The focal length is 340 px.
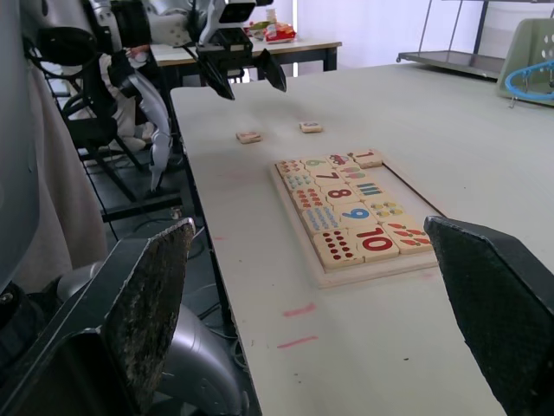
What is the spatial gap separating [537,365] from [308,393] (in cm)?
12.2

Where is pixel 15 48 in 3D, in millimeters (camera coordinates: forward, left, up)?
(207, 162, 98)

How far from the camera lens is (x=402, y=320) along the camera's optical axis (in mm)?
194

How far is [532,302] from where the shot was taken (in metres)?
0.060

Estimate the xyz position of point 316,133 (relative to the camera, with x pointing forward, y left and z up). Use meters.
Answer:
(0.478, -0.056, 0.105)

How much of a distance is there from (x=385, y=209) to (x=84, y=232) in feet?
3.413

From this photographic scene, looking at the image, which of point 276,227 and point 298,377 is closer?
point 298,377

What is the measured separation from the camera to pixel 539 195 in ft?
0.966

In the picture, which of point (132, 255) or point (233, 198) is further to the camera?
point (233, 198)

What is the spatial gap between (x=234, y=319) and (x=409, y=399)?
0.339 ft

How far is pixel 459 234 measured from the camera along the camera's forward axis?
8.4 centimetres

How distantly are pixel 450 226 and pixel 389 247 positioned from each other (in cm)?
15.8

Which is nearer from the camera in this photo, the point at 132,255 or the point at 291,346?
the point at 132,255

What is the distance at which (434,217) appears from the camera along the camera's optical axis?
3.95 inches

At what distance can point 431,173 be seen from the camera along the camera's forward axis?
345mm

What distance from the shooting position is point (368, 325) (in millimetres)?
193

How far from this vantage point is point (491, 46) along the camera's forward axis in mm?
921

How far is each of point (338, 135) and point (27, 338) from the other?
0.398 m

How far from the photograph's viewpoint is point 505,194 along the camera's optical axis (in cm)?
30.1

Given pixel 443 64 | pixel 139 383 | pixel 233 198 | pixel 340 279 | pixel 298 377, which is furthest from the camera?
pixel 443 64

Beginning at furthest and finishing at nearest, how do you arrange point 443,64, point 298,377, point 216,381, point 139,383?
point 443,64
point 216,381
point 298,377
point 139,383

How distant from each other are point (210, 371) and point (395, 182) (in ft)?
1.151

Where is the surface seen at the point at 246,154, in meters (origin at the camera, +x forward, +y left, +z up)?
(0.428, 0.038, 0.066)
